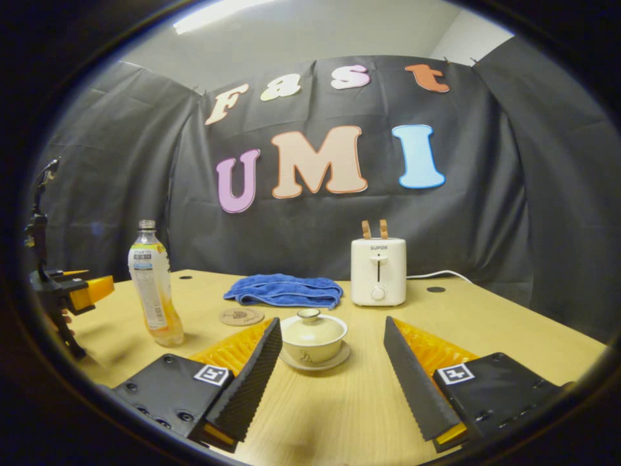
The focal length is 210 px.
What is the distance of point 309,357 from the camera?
21.5 cm

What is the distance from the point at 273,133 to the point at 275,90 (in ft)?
1.458

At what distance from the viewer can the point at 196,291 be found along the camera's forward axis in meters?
0.617

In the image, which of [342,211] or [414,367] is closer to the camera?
[414,367]

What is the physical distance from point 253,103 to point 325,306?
1347 millimetres

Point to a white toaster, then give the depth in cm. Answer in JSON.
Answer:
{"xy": [378, 270], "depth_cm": 46.3}

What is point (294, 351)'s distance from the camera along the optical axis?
21.8cm

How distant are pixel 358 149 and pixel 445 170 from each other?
0.396 metres

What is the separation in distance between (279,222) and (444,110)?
1043 mm

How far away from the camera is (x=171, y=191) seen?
117.2 centimetres

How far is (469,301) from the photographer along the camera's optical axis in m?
0.402

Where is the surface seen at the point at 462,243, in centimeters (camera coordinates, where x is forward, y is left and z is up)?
(66.4, -60.3, -4.3)

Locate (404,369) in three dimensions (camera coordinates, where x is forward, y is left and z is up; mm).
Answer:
(83, -49, -87)

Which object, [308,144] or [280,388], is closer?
[280,388]

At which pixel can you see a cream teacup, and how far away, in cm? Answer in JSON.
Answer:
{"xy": [314, 336], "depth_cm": 22.3}

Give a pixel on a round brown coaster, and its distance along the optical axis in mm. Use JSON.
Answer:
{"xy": [241, 316], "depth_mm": 419}

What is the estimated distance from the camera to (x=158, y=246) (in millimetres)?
271

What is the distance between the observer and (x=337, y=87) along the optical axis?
894mm

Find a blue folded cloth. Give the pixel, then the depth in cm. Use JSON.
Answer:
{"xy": [284, 290], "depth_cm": 54.3}

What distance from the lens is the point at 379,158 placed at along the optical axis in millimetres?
811

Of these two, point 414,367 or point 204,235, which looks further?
point 204,235
